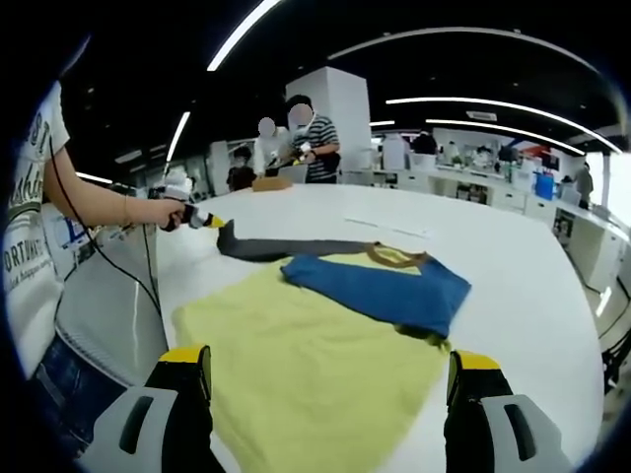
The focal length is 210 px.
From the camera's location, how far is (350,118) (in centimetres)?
277.3

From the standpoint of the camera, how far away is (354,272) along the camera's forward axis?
35.8 cm

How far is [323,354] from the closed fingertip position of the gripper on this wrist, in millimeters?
108

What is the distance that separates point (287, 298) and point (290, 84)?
3.79 metres

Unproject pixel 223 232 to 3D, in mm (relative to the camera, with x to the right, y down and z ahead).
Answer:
(-264, -57, 488)

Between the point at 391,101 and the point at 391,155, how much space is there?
3.28m

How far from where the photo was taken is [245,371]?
0.20 m

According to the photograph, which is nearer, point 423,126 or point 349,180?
point 349,180

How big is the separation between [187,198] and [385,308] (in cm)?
44.9

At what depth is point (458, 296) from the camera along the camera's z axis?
0.888 feet

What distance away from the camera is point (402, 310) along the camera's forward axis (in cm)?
26.1

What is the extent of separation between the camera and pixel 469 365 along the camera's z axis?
0.234ft

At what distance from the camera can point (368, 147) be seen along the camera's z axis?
124.64 inches

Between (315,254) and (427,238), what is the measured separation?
0.916 feet

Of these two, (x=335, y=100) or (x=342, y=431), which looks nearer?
(x=342, y=431)

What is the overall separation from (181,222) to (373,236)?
47.0 cm

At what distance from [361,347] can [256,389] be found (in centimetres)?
12.6

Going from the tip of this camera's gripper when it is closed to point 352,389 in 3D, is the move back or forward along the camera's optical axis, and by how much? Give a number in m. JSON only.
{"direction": "forward", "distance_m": 0.045}

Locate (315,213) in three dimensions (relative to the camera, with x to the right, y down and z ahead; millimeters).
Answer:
(-42, -151, 762)

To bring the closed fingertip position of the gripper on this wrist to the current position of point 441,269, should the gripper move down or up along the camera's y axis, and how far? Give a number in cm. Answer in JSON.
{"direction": "up", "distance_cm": 2.8}

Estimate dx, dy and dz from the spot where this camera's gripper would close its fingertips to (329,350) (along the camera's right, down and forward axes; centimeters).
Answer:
(-0.7, 5.5, 9.5)

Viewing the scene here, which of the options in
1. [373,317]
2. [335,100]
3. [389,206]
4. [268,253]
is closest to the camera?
[373,317]

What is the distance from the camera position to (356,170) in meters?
2.73

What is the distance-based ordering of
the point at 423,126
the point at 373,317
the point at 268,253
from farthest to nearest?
1. the point at 423,126
2. the point at 268,253
3. the point at 373,317

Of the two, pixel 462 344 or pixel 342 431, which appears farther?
pixel 462 344

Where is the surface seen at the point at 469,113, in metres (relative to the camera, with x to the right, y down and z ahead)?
(4.081, -4.010, 3.872)

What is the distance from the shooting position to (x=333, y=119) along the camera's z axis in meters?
2.56
